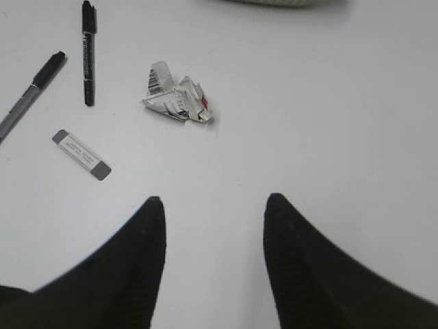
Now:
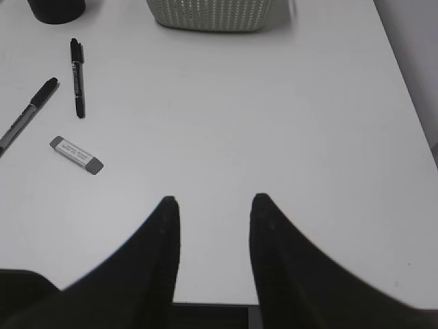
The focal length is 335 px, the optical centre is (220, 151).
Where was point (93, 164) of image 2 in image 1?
[99, 170]
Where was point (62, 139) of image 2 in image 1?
[66, 134]
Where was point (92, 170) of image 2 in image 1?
[99, 176]
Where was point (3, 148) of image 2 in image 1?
[1, 138]
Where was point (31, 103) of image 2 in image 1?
[33, 84]
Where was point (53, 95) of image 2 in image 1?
[60, 73]
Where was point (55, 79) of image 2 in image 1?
[62, 53]
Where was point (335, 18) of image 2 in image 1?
out of view
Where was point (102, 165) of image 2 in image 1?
[110, 170]
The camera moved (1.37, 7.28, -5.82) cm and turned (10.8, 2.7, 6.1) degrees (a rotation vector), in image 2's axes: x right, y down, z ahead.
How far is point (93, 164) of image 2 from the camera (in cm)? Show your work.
Same point in image 1: (99, 170)
Lens distortion: small
Corrected for the turn = (99, 170) rotated by (-10.8, -2.7, -6.1) degrees = (83, 250)
Shift in y = 250 − 164 = 86 px
Pixels from centre = 250 − 151 = 99 px
Depth = (focal length × move down − pixels from centre × move ahead) / shift = (335 × 7.28 − 99 × (-5.82)) / 86 = (2438.8 − (-576.18)) / 86 = 3014.98 / 86 = 35.1 cm
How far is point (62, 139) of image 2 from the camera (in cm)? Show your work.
Same point in image 1: (66, 134)
Lens distortion: small
Corrected for the turn = (66, 134) rotated by (-10.8, -2.7, -6.1) degrees = (47, 216)
Shift in y = 216 − 139 = 77 px
Pixels from centre = 216 − 151 = 65 px
Depth = (focal length × move down − pixels from centre × move ahead) / shift = (335 × 7.28 − 65 × (-5.82)) / 77 = (2438.8 − (-378.3)) / 77 = 2817.1 / 77 = 36.6 cm
